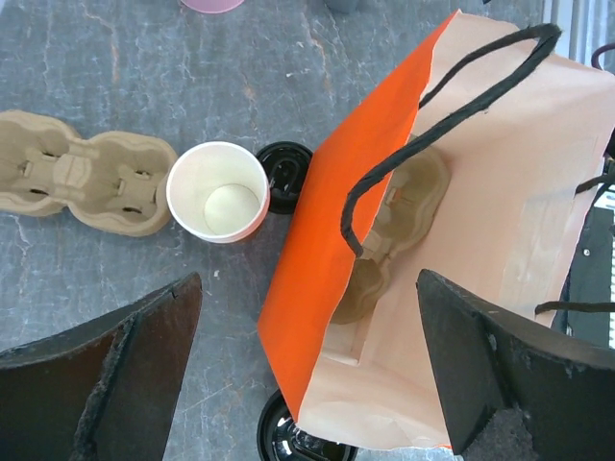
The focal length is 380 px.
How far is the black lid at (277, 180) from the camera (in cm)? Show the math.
Actual span ≈ 8.2 cm
Opposite edges: (269, 208), (288, 142)
Apparent span = √((288 - 269)² + (208 - 142)²) = 69 px
Depth = focal length × actual span / apparent span = 380 × 8.2 / 69 = 45.2 cm
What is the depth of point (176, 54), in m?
0.480
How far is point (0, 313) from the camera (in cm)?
41.1
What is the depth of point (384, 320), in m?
0.365
